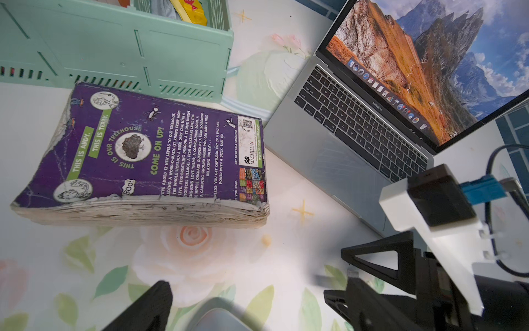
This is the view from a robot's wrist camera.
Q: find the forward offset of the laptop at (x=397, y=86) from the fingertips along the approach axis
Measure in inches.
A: About 11.5 inches.
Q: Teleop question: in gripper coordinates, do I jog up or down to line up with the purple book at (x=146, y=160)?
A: Up.
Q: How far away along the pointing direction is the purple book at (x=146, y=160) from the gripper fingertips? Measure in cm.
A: About 10.3 centimeters.
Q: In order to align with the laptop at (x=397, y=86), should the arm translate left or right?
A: Right.
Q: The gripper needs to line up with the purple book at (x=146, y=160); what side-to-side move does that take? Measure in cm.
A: 10.7 centimeters left.
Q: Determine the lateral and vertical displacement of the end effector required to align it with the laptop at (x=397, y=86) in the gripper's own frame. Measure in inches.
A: 9.6 inches right and 2.9 inches up.
